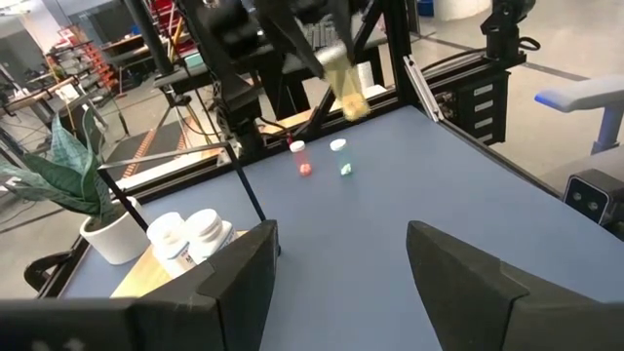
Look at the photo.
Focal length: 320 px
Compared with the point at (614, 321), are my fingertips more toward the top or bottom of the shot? Top.
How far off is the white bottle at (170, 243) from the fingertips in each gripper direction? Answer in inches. 6.5 inches left, then 4.9 inches down, then 7.7 inches forward.
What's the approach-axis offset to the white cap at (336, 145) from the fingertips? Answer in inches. 16.6 inches.
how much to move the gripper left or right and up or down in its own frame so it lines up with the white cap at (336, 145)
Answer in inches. 1.0 inches right, then 2.9 inches down.
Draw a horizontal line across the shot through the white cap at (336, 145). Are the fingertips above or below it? Below.
